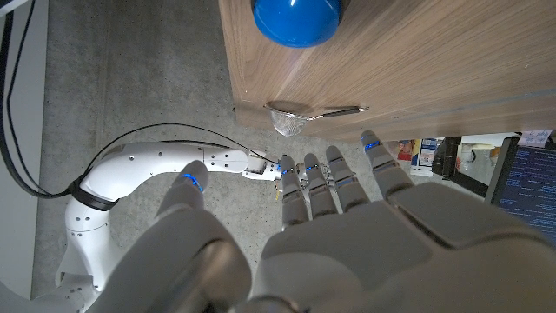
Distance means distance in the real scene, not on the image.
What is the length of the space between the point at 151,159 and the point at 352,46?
0.464 m

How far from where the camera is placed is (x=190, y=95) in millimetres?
1000

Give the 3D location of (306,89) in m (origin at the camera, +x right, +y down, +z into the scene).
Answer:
(0.056, -0.145, 0.396)

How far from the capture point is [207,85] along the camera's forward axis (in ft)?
3.322

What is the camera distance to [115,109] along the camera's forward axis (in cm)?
93.4

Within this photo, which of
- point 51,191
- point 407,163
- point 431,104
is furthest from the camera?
point 407,163

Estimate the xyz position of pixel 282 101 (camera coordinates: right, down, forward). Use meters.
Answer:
(0.010, -0.156, 0.504)

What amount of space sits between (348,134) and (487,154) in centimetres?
121.1

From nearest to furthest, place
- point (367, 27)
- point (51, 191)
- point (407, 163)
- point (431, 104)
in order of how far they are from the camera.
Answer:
point (367, 27) → point (431, 104) → point (51, 191) → point (407, 163)

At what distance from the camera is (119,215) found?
98.7cm

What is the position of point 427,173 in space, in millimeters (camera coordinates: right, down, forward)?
(801, 36, 1034)

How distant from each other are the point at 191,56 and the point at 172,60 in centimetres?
9.5

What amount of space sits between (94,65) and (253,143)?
0.809 meters

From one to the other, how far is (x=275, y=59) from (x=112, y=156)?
0.417m

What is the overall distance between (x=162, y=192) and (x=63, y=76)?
2.102 feet

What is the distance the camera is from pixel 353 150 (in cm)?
122.3

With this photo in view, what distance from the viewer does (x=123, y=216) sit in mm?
991

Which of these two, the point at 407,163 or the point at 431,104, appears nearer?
the point at 431,104

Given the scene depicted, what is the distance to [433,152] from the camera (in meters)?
1.036

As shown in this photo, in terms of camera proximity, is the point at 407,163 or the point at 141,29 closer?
the point at 141,29

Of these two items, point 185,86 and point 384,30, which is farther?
point 185,86

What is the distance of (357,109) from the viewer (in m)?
0.468

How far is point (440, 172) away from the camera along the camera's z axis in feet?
2.824
